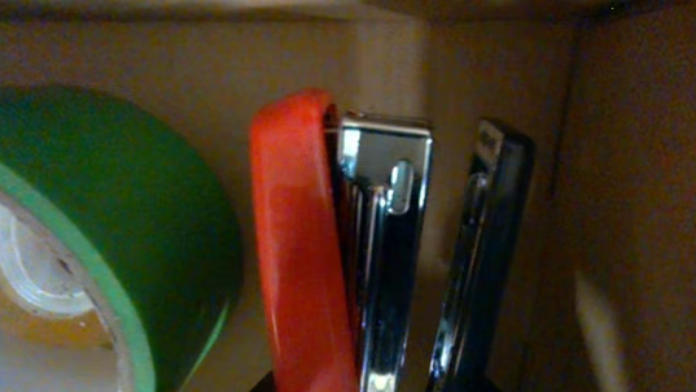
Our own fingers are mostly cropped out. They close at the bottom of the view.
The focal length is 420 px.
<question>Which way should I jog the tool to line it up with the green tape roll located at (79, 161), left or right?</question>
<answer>left</answer>
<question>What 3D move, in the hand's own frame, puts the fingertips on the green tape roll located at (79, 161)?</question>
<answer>left 5.6 cm / up 5.0 cm / forward 0.5 cm</answer>
